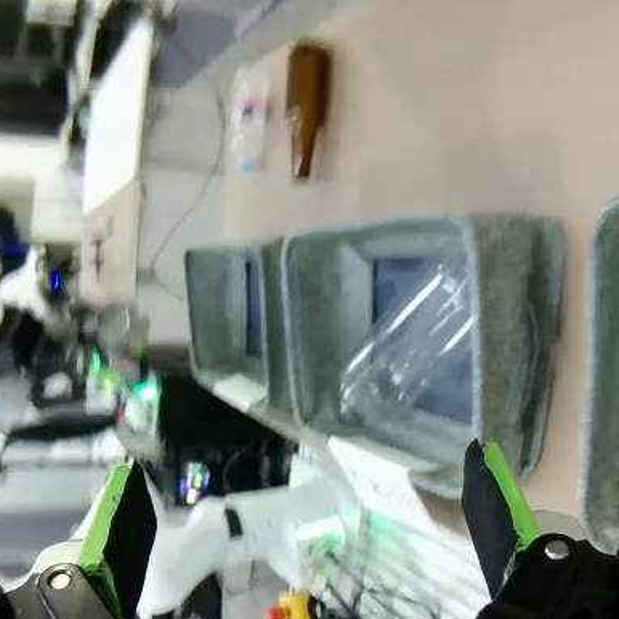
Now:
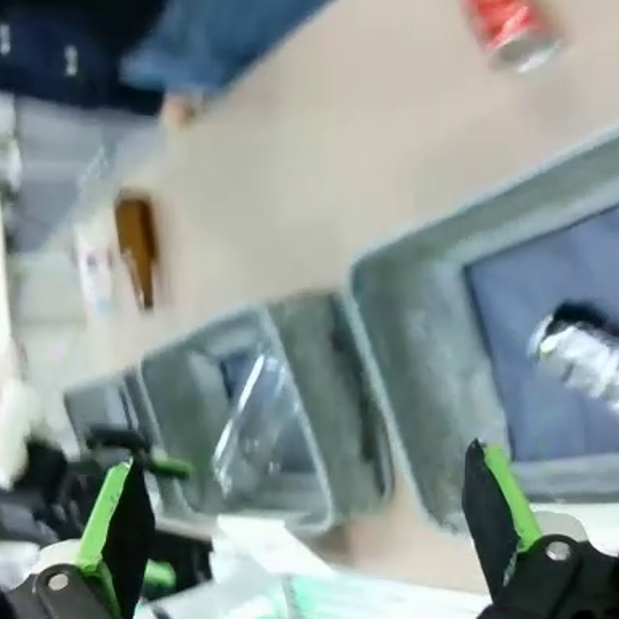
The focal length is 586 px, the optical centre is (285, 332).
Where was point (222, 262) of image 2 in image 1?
[403, 150]
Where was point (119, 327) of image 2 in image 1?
[263, 190]
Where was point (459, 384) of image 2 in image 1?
out of view
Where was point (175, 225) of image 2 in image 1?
[354, 96]
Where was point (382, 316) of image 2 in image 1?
[611, 282]
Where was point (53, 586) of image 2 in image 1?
on the gripper
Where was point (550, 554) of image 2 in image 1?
on the gripper
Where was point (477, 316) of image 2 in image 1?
out of view
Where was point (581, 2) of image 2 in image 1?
out of view
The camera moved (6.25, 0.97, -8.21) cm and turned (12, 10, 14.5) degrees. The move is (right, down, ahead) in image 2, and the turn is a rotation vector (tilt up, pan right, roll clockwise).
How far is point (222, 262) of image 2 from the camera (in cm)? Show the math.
Same point in image 1: (403, 150)
Lens distortion: too large to triangulate
Estimated depth ~ 74.5 cm
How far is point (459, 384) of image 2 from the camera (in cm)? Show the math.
Same point in image 1: out of view, so can't triangulate
Estimated depth ~ 44.5 cm
